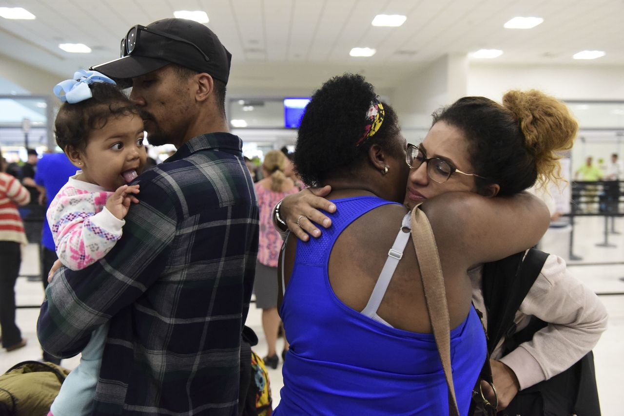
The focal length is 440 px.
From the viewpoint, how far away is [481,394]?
3.66 feet

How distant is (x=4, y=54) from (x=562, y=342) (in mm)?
14501

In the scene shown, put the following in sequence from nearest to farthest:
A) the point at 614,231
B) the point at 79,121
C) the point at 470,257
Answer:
the point at 470,257
the point at 79,121
the point at 614,231

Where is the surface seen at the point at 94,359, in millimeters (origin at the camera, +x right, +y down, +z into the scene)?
(-524, 365, 1069)

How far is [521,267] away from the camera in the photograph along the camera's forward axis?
3.59ft

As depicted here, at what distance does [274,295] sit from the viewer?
389 cm

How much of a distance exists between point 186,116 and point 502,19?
29.4 ft

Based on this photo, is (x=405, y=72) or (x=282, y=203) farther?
(x=405, y=72)

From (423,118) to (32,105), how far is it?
37.8ft

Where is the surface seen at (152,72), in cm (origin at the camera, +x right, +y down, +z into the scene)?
(-42, -36, 116)

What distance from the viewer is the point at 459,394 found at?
3.21ft

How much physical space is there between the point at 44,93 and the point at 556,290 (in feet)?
51.3

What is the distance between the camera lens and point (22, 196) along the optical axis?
3.92 metres

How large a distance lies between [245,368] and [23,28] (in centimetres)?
1092

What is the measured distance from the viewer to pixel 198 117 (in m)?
1.22

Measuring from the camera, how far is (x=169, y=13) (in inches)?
329

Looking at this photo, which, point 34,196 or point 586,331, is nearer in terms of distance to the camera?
point 586,331

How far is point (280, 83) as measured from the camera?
1463 centimetres

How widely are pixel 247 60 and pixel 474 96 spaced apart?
11657 mm

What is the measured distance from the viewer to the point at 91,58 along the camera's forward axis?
472 inches

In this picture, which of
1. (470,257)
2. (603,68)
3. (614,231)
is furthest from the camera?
(603,68)

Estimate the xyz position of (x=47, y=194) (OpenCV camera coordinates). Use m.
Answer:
(-1.96, -0.10, 3.28)
